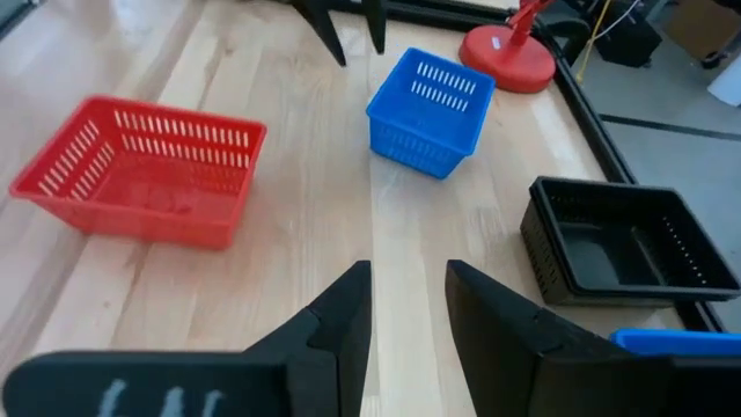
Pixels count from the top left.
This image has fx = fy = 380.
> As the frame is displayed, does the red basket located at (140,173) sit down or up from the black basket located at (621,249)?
Up.
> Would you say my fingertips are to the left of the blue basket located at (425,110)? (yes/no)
Yes.
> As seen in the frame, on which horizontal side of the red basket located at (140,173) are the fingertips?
Right.
